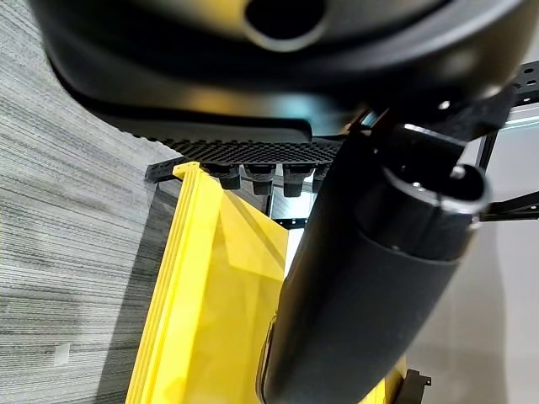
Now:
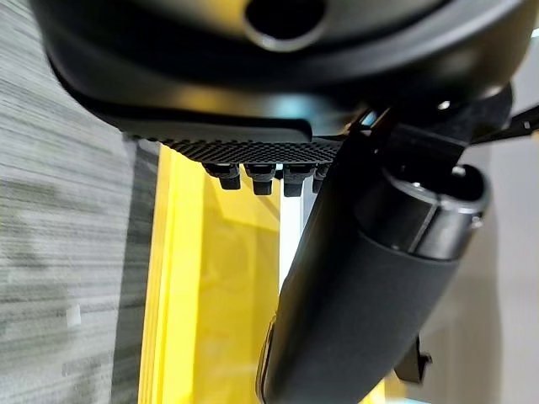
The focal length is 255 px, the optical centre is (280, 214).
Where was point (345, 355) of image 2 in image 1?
on the gripper
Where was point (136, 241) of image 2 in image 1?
[139, 280]
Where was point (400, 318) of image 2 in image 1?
on the gripper
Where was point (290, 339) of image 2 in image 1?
on the gripper
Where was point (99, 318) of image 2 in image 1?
[87, 359]
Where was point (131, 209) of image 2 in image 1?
[140, 246]
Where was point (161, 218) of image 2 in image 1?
[168, 262]
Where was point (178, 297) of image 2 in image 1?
[172, 349]
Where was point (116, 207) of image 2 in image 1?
[126, 243]
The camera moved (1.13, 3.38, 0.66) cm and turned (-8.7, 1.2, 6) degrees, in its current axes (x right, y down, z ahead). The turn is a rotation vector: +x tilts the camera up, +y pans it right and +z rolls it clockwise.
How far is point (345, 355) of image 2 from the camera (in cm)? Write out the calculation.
Same point in image 1: it moves with the camera, so can't triangulate
Depth by eye: about 7.1 cm
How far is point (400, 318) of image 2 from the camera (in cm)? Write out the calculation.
Same point in image 1: it moves with the camera, so can't triangulate
Depth by eye: about 6.3 cm
